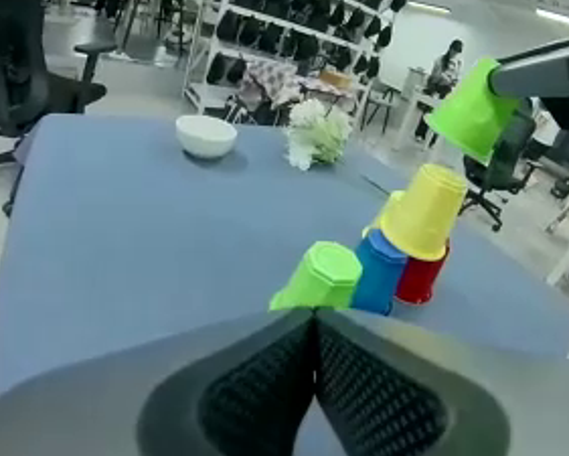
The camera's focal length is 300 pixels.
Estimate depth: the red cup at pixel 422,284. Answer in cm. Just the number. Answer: 33.2
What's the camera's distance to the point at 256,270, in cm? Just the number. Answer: 33.1
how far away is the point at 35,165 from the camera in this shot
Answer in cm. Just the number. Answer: 34.1
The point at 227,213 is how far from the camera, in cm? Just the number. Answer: 39.4
